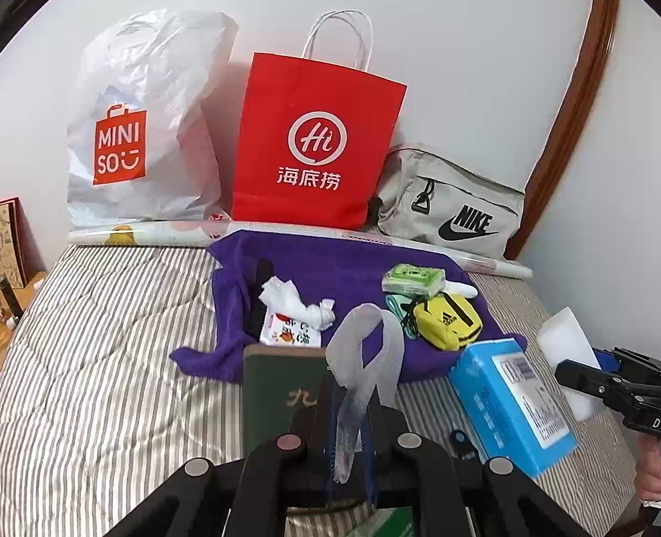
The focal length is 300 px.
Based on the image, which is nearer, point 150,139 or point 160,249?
point 150,139

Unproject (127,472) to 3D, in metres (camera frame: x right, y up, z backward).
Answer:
(-0.162, -0.149, -0.148)

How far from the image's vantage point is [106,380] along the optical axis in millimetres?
204

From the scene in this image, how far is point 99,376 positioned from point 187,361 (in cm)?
10.3

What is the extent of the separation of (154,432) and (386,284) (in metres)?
0.32

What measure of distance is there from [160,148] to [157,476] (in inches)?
13.73

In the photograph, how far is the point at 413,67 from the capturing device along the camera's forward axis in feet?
1.48

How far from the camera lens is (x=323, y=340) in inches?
12.10

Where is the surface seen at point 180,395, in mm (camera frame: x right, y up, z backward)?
(-134, -107, -221)

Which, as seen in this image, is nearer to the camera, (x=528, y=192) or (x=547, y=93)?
(x=547, y=93)

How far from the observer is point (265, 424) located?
16.3 cm

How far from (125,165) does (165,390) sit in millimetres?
279

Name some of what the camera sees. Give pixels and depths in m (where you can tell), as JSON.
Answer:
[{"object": "sheer mesh pouch", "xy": [366, 359]}, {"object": "striped bed", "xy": [109, 359], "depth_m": 0.222}]

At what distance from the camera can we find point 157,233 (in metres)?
0.36

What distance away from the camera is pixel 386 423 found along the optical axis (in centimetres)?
8.1

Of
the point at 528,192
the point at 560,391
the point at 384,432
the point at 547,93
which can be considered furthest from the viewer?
the point at 528,192

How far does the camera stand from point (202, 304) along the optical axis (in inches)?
12.37

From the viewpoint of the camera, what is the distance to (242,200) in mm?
449
